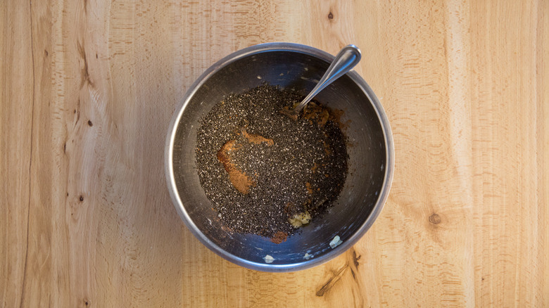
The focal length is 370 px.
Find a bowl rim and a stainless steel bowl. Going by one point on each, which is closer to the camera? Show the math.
Bowl rim: at (172, 177), depth ≈ 36.8 cm
Stainless steel bowl: at (361, 157), depth ≈ 42.1 cm
Depths: 36.8 < 42.1
Answer: bowl rim
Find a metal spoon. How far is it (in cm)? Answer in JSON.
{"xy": [329, 76], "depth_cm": 35.2}
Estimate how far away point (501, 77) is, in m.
0.455
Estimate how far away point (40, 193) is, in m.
0.449
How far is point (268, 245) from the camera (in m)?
0.424
